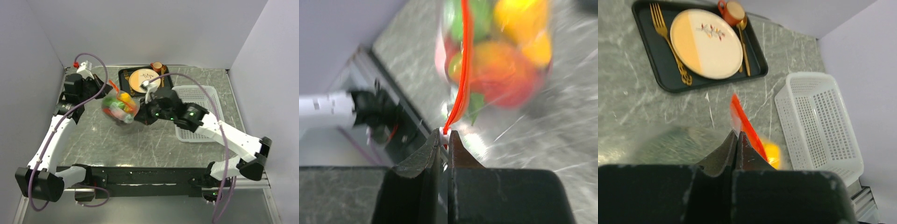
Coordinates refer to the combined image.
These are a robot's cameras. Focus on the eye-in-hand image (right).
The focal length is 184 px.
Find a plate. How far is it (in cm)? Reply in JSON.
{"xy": [706, 43], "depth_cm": 50.5}
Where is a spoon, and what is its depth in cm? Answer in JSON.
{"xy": [743, 22], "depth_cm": 58.8}
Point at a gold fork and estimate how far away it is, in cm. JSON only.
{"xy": [668, 39], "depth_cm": 44.9}
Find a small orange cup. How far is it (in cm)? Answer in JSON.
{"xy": [731, 10], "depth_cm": 52.9}
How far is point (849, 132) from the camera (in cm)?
62.1
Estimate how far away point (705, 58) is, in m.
0.490
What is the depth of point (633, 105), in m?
0.374
